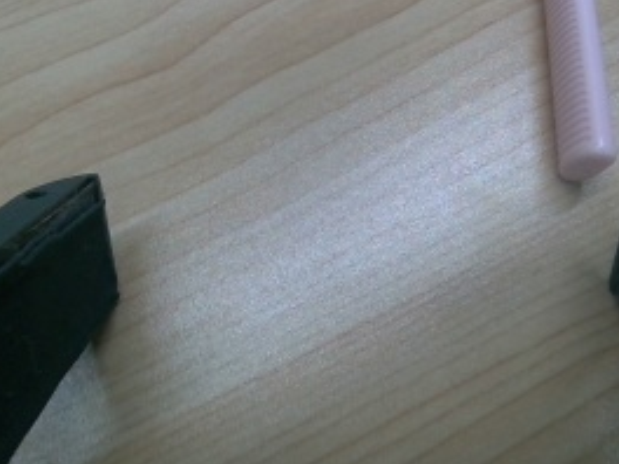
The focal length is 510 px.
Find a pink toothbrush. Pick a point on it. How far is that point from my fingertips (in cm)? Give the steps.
Where the fingertips would meet: pixel (376, 210), depth ≈ 11.2 cm
Pink toothbrush: pixel (575, 50), depth ≈ 10.7 cm
Forward = object depth - fingertip depth = 10.7 - 11.2 = -0.5 cm
Right of the fingertips ≈ 4.2 cm
Down from the fingertips ≈ -3.4 cm
Distance = √(forward² + right² + down²) = √((-0.5)² + 4.2² + (-3.4)²) = 5.4 cm
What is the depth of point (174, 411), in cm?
8.9
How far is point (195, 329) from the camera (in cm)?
9.4
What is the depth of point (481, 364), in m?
0.093
